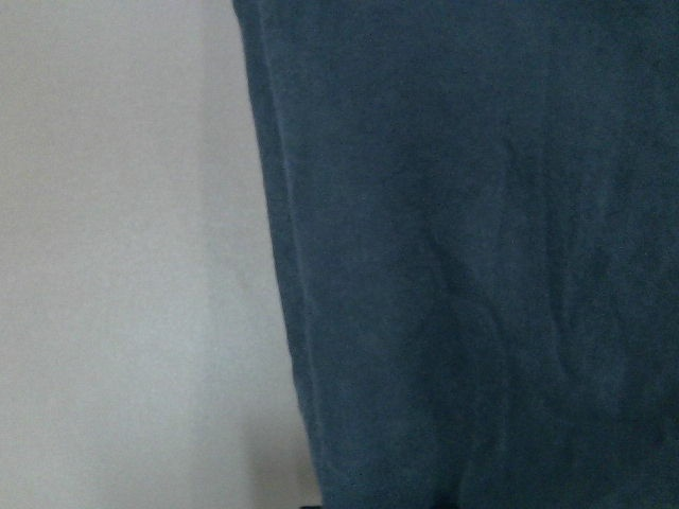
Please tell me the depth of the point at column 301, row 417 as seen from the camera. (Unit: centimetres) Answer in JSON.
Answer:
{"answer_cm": 15.9}
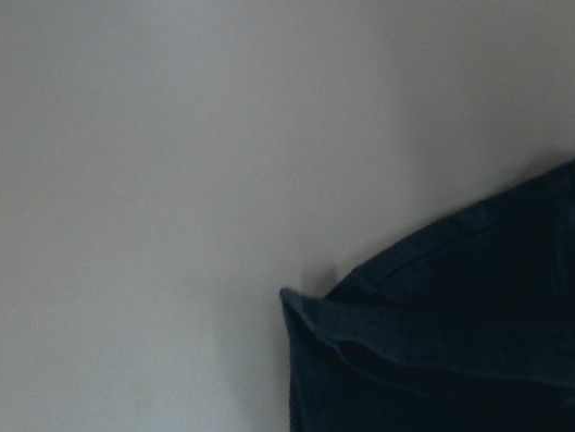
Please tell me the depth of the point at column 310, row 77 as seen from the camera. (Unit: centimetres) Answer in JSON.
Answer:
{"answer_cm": 28.6}
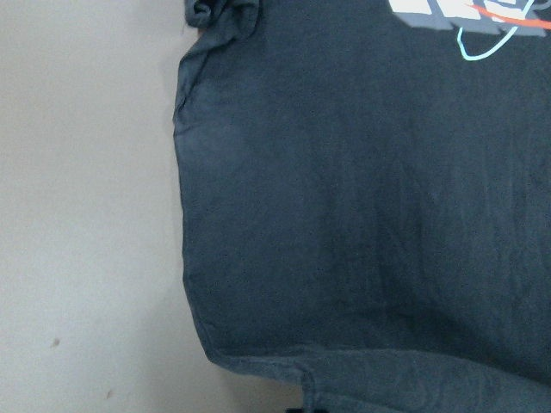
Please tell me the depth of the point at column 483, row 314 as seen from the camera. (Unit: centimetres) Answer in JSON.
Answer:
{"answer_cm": 32.5}
